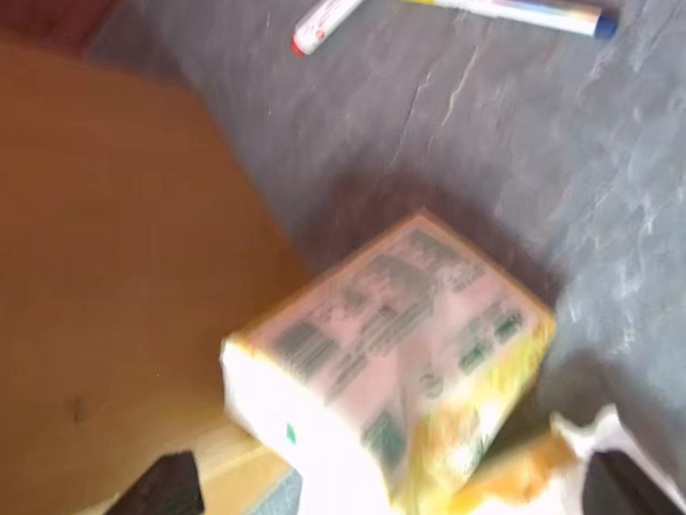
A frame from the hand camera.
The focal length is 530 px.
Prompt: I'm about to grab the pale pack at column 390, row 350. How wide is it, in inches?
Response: 3.9 in

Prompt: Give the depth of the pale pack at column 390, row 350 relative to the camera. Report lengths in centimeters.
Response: 21.0 cm

